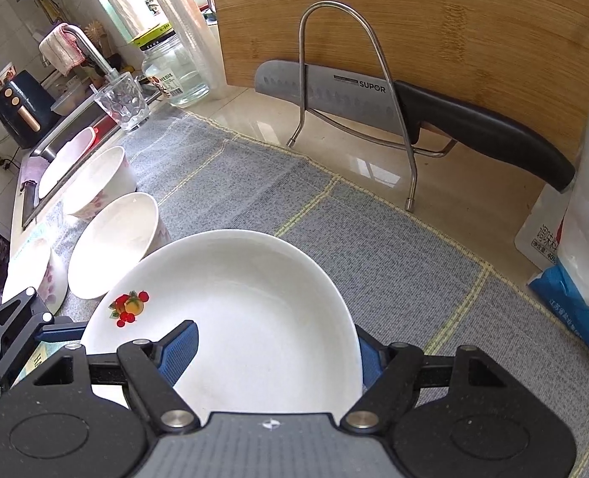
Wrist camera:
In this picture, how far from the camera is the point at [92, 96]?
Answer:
Around 0.919 m.
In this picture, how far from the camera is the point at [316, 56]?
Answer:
Around 0.234 m.
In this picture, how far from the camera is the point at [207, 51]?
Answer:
Around 0.394 m.
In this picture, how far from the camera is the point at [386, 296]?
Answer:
Around 0.203 m.
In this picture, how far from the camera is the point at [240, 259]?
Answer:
Around 0.163 m.
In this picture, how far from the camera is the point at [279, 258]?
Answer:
Around 0.153 m.
